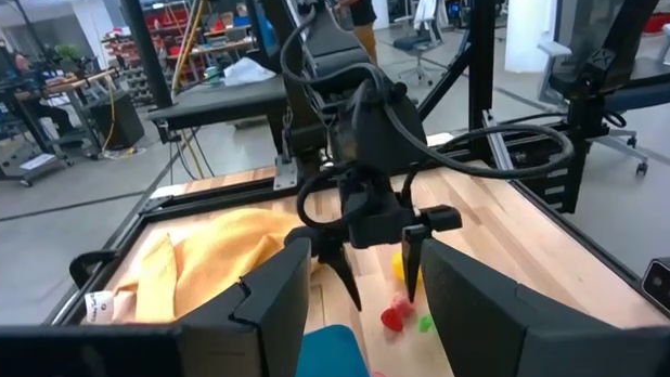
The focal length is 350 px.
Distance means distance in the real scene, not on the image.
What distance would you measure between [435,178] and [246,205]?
511 mm

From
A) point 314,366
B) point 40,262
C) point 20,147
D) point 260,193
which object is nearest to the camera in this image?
point 314,366

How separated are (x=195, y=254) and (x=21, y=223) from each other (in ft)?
13.056

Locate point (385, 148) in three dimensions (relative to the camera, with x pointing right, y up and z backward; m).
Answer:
(0.043, 0.033, -0.298)

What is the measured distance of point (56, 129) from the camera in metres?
4.832

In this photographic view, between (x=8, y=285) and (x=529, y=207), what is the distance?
3265mm

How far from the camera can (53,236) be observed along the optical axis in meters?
3.030

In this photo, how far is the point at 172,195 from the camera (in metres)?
1.027

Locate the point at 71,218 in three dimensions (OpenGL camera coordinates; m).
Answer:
(-2.538, -0.287, -3.337)

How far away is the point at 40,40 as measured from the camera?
4630 mm

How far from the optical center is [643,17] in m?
0.922

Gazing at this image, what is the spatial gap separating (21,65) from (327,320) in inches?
233.61

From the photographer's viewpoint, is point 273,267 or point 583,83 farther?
point 583,83

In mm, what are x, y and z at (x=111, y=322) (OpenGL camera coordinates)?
(-382, -228, -590)

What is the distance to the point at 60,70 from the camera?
4.743m

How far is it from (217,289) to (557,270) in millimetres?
549

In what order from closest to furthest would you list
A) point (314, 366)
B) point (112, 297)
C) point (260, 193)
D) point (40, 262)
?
point (314, 366) → point (112, 297) → point (260, 193) → point (40, 262)

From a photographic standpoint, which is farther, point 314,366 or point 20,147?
point 20,147

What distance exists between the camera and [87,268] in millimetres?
744

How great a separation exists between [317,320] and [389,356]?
0.432ft

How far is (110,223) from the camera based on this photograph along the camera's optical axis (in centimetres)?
311.4

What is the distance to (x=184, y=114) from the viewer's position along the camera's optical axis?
1.255 m

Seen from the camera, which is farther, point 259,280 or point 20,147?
point 20,147
